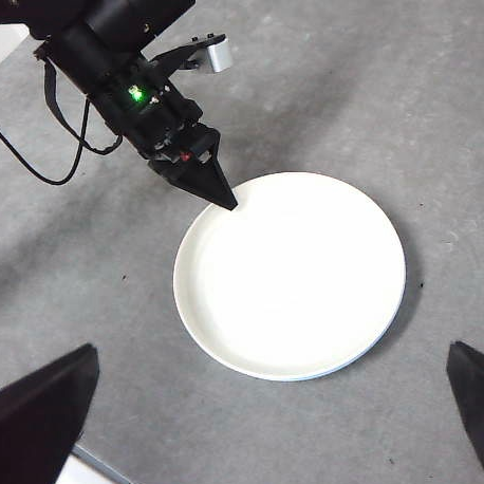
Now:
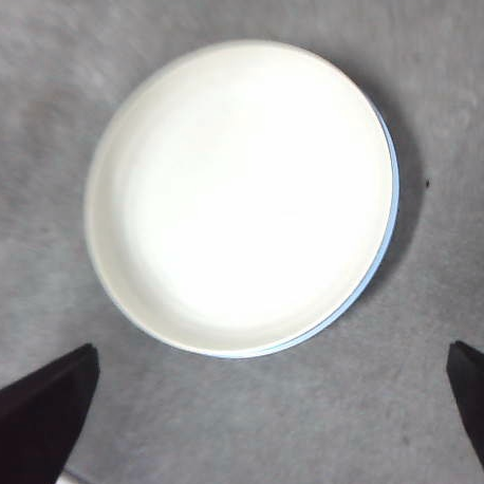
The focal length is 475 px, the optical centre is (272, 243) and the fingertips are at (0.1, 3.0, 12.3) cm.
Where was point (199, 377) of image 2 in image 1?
[235, 401]
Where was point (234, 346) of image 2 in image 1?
[268, 373]
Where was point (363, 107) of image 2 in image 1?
[385, 225]
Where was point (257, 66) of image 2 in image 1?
[306, 188]
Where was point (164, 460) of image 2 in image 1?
[196, 462]
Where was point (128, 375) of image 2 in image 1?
[176, 393]
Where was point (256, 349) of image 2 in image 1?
[285, 377]
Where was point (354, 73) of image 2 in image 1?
[379, 204]
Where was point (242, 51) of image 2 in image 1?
[298, 178]
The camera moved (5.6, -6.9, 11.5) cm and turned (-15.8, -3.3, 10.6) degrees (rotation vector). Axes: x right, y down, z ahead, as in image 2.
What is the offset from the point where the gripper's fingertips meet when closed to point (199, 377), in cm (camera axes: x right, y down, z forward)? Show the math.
Same point in image 1: (235, 401)
Lens distortion: small
Corrected for the turn = (235, 401) rotated by (15.8, 3.3, -10.6) degrees = (280, 266)
Parallax in y = 266 - 377 = -111 px
Pixels from centre = 266 - 243 = 23 px
Depth = (focal length * move down - pixels from centre * move ahead) / parallax = (475 * (-6.9) - 23 * 11.5) / (-111) = (-3277.5 - 264.5) / (-111) = -3542 / (-111) = 31.9 cm
Right of the camera = (x - centre x) * depth / focal length = (199 - 272) * 31.9 / 475 = -4.9 cm
Down from the camera = (y - centre y) * depth / focal length = (377 - 243) * 31.9 / 475 = 9.0 cm
From the fingertips = (right, down, depth) - fingertips = (-4.9, 9.0, 31.9) - (0.1, 3.0, 12.3) = (-5.0, 6.0, 19.6) cm
Would closing now pinch that exact spot? no
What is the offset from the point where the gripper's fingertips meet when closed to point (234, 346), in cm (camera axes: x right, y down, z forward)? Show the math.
Same point in image 1: (268, 373)
Lens distortion: small
Corrected for the turn = (268, 373) rotated by (15.8, 3.3, -10.6) degrees = (306, 236)
Parallax in y = 236 - 346 = -110 px
Pixels from centre = 236 - 243 = -7 px
Depth = (focal length * move down - pixels from centre * move ahead) / parallax = (475 * (-6.9) - (-7) * 11.5) / (-110) = (-3277.5 - (-80.5)) / (-110) = -3197 / (-110) = 29.1 cm
Right of the camera = (x - centre x) * depth / focal length = (234 - 272) * 29.1 / 475 = -2.3 cm
Down from the camera = (y - centre y) * depth / focal length = (346 - 243) * 29.1 / 475 = 6.3 cm
From the fingertips = (right, down, depth) - fingertips = (-2.3, 6.3, 29.1) - (0.1, 3.0, 12.3) = (-2.4, 3.3, 16.8) cm
Would closing now pinch that exact spot? no
